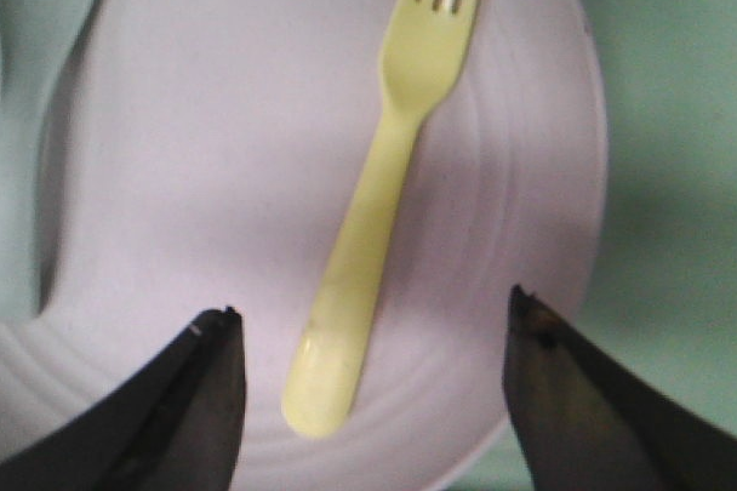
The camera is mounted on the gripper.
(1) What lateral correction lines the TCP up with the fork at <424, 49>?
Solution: 17 millimetres right.
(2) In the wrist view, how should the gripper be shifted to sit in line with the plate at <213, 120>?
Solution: 51 millimetres left, 22 millimetres up.
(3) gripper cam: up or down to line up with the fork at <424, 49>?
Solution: Up.
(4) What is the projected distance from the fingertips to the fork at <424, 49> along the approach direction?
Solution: 91 millimetres.
